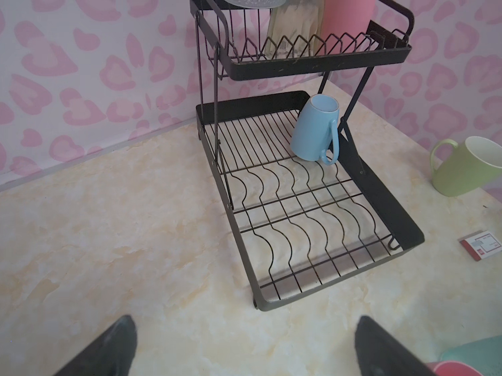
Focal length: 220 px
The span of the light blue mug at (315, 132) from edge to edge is 8 cm.
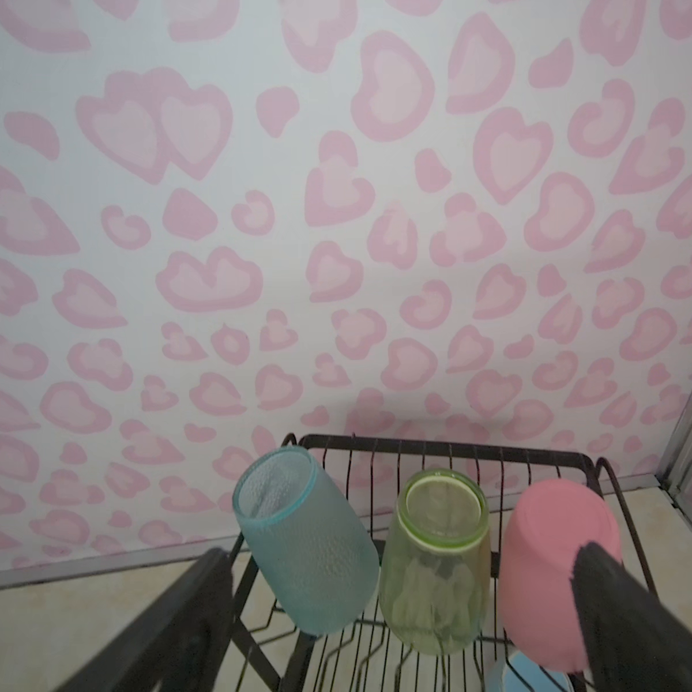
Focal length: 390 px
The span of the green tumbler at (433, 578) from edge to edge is 7 cm.
